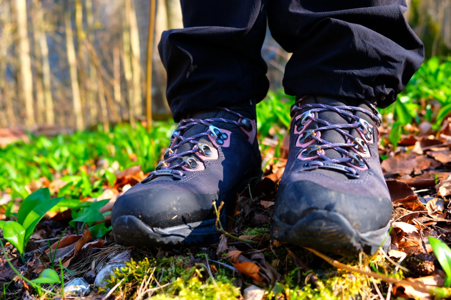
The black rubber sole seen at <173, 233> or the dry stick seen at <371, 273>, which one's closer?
the dry stick
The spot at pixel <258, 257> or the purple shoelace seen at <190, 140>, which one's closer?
the spot at pixel <258, 257>
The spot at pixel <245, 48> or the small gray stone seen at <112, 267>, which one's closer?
the small gray stone seen at <112, 267>
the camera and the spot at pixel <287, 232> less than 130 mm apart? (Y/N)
N
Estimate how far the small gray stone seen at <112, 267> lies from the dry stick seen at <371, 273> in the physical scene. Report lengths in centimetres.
23.2 cm
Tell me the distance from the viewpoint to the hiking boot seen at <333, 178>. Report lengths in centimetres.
34.4 cm
